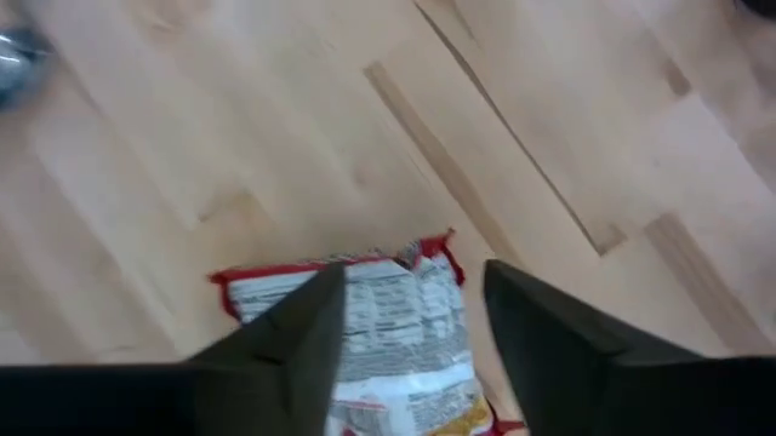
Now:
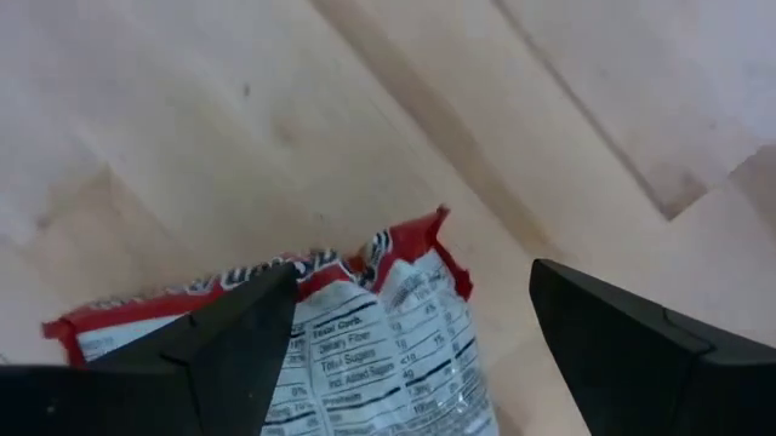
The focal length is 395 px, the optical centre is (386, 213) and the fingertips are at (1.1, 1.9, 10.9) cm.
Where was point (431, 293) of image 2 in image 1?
[441, 275]
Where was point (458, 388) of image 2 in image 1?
[450, 331]
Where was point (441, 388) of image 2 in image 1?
[441, 329]
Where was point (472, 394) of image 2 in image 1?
[458, 338]
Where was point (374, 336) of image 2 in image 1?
[407, 292]
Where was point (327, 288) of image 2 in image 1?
[380, 263]
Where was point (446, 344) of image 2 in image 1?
[446, 306]
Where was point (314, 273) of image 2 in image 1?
[372, 256]
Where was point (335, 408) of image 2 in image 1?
[380, 329]
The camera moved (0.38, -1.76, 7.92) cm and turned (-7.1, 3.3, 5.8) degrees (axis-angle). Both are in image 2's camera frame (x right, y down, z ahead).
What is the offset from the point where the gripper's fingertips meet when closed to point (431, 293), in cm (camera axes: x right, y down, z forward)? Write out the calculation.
Match in image 1: (441, 275)
Lens distortion: small
With the camera's turn undone = (441, 275) rotated by (7.1, -3.3, -5.8) degrees = (421, 221)
Disparity in y = 221 - 293 = -72 px
Pixels from centre = 221 - 213 = 8 px
Depth = (focal length * move down - pixels from centre * move ahead) / disparity = (395 * (-1.76) - 8 * 7.92) / (-72) = (-695.2 - 63.36) / (-72) = -758.56 / (-72) = 10.5 cm
Right of the camera = (x - centre x) * depth / focal length = (431 - 386) * 10.5 / 395 = 1.2 cm
Down from the camera = (y - centre y) * depth / focal length = (293 - 213) * 10.5 / 395 = 2.1 cm
Offset = (right, down, depth) - fingertips = (1.2, 2.1, 10.5) - (1.1, 1.9, 10.9) = (0.1, 0.2, -0.4) cm
Between the fingers? yes
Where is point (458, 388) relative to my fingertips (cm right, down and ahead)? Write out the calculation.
Match in image 1: (450, 331)
Lens distortion: small
With the camera's turn undone = (450, 331) rotated by (7.1, -3.3, -5.8) degrees = (434, 273)
Disparity in y = 273 - 388 = -115 px
Pixels from centre = 273 - 213 = 60 px
Depth = (focal length * move down - pixels from centre * move ahead) / disparity = (395 * (-1.76) - 60 * 7.92) / (-115) = (-695.2 - 475.2) / (-115) = -1170.4 / (-115) = 10.2 cm
Right of the camera = (x - centre x) * depth / focal length = (458 - 386) * 10.2 / 395 = 1.9 cm
Down from the camera = (y - centre y) * depth / focal length = (388 - 213) * 10.2 / 395 = 4.5 cm
Offset = (right, down, depth) - fingertips = (1.9, 4.5, 10.2) - (1.1, 1.9, 10.9) = (0.8, 2.6, -0.7) cm
Between the fingers? no
